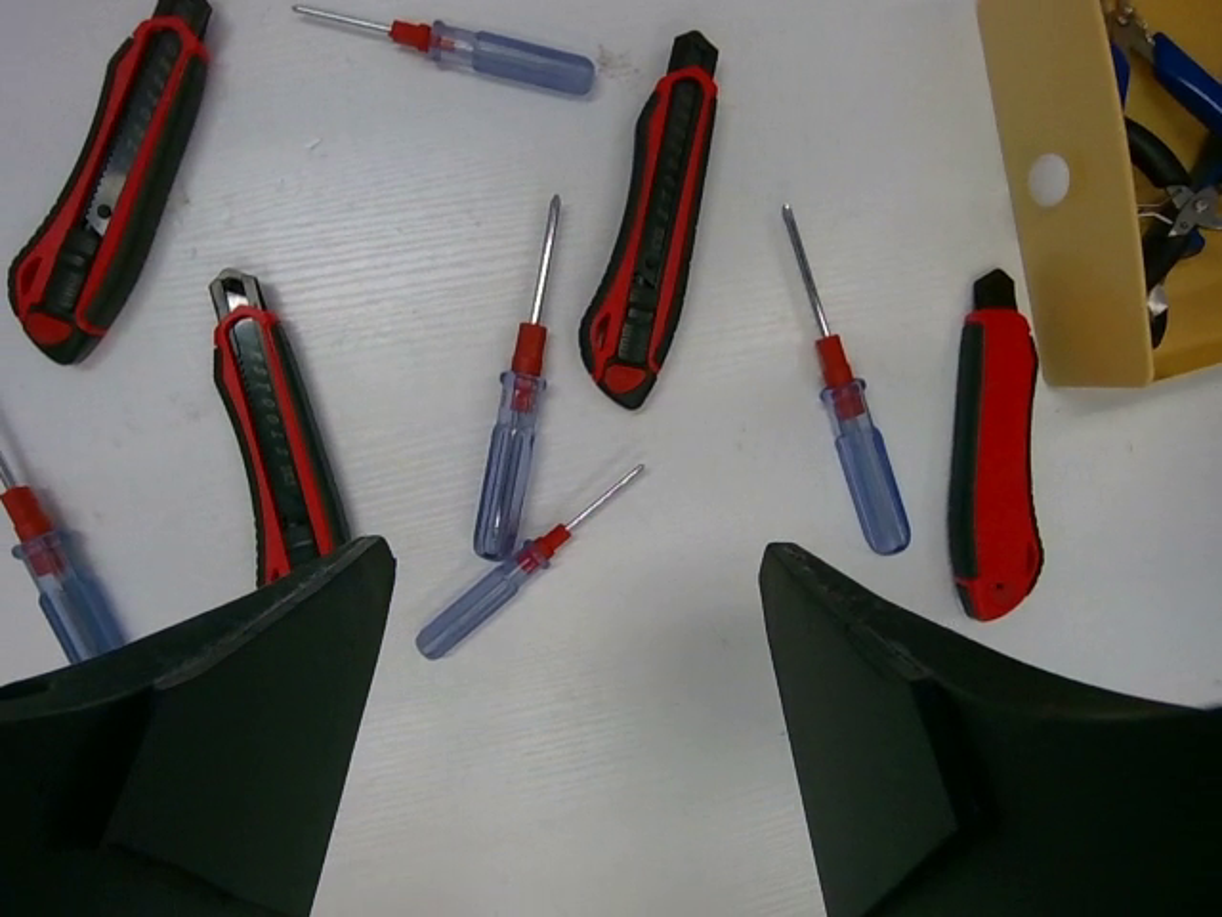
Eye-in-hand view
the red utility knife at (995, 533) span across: 33 millimetres.
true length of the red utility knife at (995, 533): 157 millimetres.
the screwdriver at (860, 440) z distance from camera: 332 millimetres.
